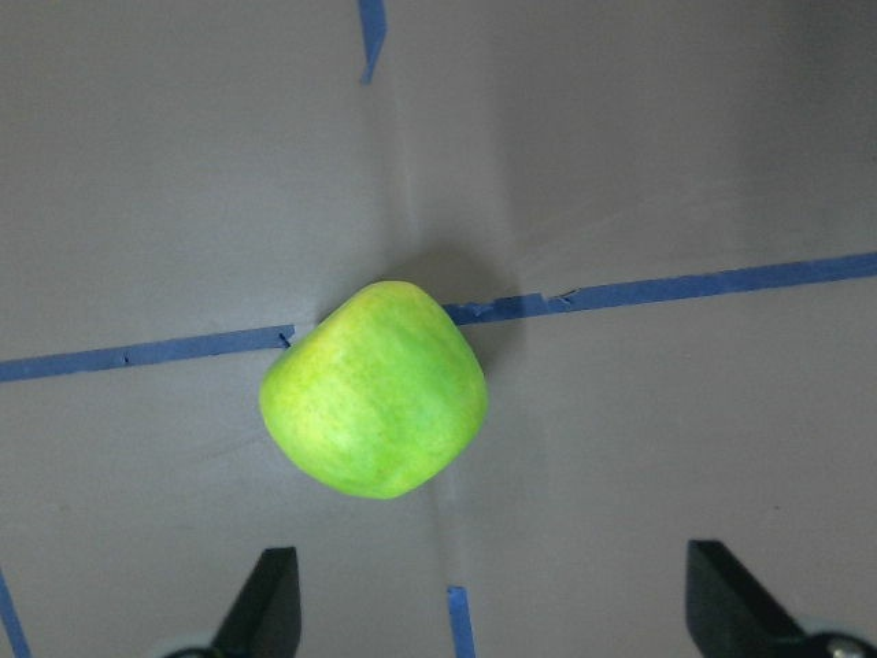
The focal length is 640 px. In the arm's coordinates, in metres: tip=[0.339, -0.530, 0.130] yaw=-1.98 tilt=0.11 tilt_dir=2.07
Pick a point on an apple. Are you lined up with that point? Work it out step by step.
Apple: pixel (373, 388)
Spot straight below the gripper: (487, 400)
Error right in the image ≈ -0.039 m
Error up in the image ≈ 0.025 m
Image right, in the arm's axes = (cos(yaw), sin(yaw)) = (cos(-1.98), sin(-1.98)) = (-0.398, -0.917)
Image up, in the arm's axes = (-sin(yaw), cos(yaw)) = (0.917, -0.398)
Move = error right · image right + error up · image up = -0.039 · (-0.398, -0.917) + 0.025 · (0.917, -0.398) = (0.038, 0.026) m
Target = tip + move = (0.339, -0.530) + (0.038, 0.026) = (0.377, -0.504) m
Distance to move = √(0.038² + 0.026²) = 0.046 m
Lined up (within 0.02 m)? 0.046 ≥ 0.02, so no
